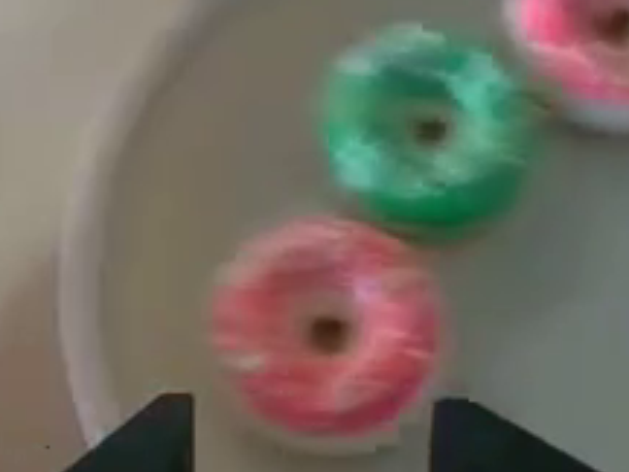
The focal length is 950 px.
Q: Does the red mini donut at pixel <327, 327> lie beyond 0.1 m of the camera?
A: Yep
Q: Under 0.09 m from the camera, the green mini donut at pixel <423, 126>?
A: Nope
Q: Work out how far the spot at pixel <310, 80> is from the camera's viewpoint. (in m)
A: Approximately 0.228 m
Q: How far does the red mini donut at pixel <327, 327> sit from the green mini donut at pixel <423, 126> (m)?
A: Approximately 0.052 m
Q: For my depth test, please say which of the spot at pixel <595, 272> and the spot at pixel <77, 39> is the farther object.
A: The spot at pixel <77, 39>
